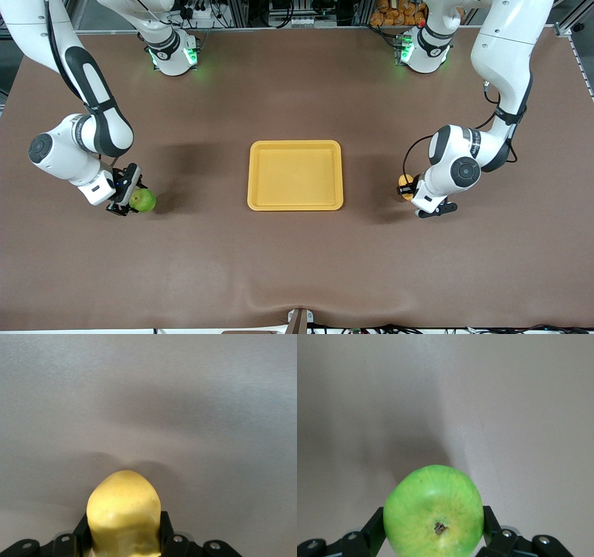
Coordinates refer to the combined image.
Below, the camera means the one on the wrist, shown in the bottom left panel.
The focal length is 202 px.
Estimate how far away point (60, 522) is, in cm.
18.2
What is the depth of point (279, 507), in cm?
17.5
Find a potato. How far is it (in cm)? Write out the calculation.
Location: (123, 524)
Endpoints: (87, 523), (159, 523)
Apparent span = 159 − 87 = 72 px
Real span ≈ 4.7 cm
Depth = focal length × real span / apparent span = 202 × 4.7 / 72 = 13.2 cm
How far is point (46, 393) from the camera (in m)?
0.14
